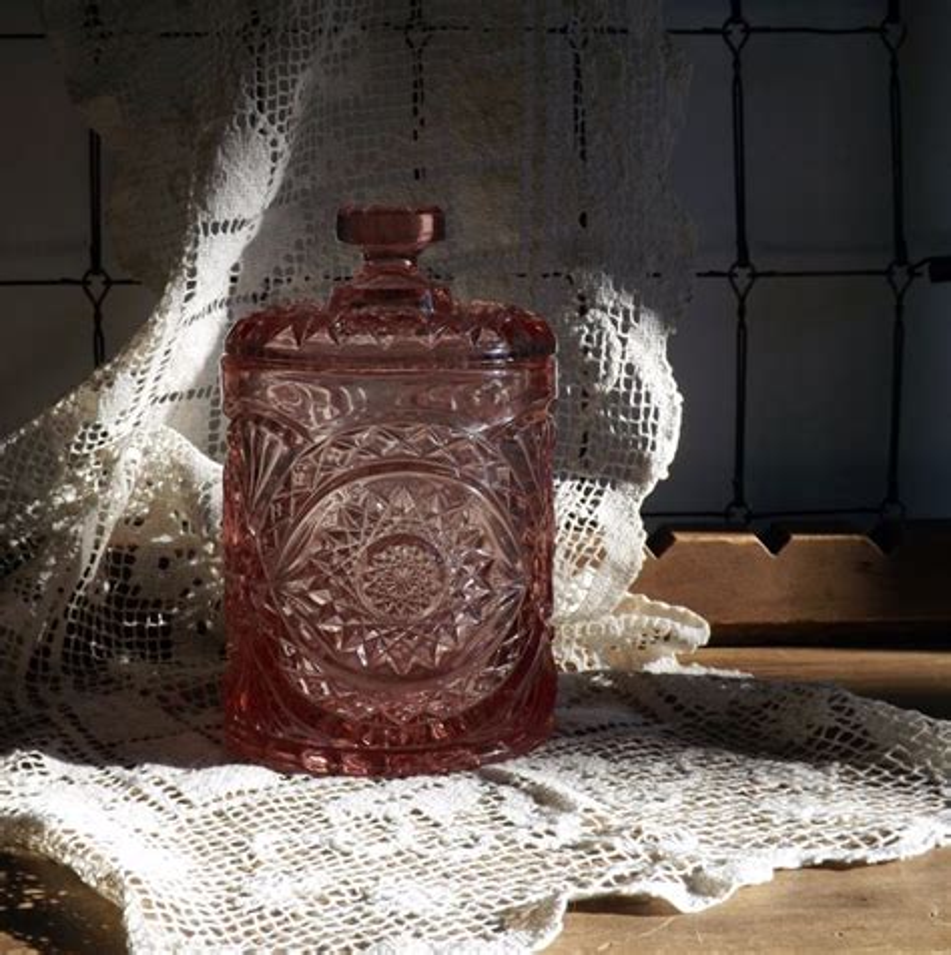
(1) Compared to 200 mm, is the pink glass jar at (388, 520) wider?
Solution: no
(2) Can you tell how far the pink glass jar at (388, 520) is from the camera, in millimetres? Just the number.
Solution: 1013
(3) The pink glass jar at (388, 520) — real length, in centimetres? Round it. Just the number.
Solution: 19
